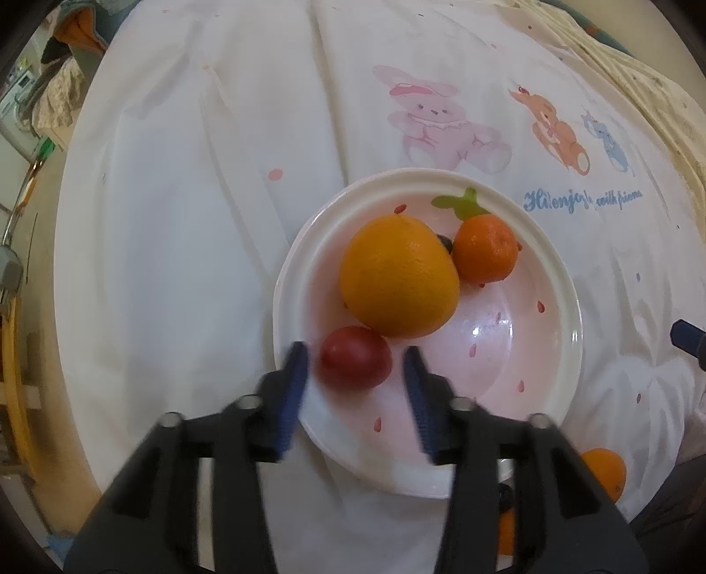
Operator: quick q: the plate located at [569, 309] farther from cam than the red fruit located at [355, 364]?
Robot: Yes
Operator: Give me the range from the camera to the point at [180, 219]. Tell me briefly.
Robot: It's 5.7 inches away.
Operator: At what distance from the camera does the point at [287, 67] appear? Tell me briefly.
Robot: The depth is 7.9 inches.
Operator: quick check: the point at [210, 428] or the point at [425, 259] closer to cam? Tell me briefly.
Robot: The point at [210, 428] is in front.
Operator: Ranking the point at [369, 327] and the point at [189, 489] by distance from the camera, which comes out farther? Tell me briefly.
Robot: I think the point at [369, 327].
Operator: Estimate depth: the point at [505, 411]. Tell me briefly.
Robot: I'd estimate 5.5 inches.
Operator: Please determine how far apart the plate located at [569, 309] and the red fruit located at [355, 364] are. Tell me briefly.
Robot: Somewhere around 6.1 inches.
